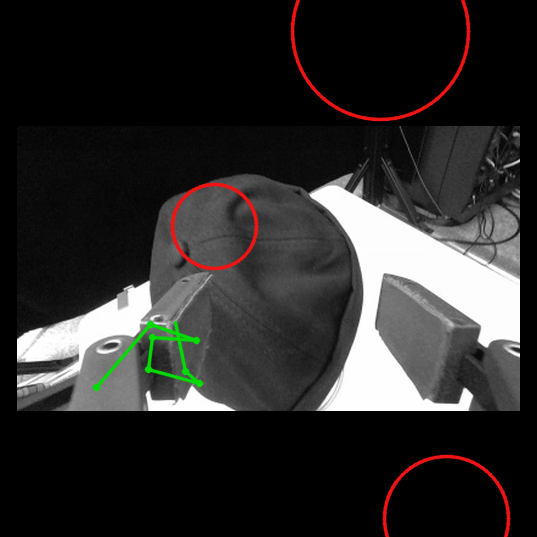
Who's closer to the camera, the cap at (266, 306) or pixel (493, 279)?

The cap at (266, 306).

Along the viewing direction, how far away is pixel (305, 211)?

18.8 cm.

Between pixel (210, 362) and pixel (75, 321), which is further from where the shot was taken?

Pixel (75, 321).

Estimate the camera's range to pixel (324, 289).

17.1 cm.

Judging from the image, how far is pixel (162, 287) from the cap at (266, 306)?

7.4 cm.

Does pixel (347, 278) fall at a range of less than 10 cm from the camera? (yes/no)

No.

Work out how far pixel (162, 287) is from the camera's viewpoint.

17.4 cm.

